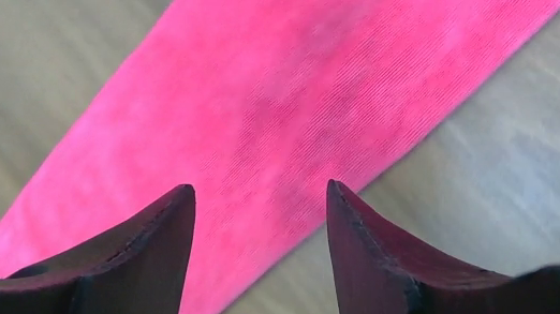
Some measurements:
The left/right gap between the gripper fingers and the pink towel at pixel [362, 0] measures 48 mm to the right.
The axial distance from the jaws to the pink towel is 103 mm.
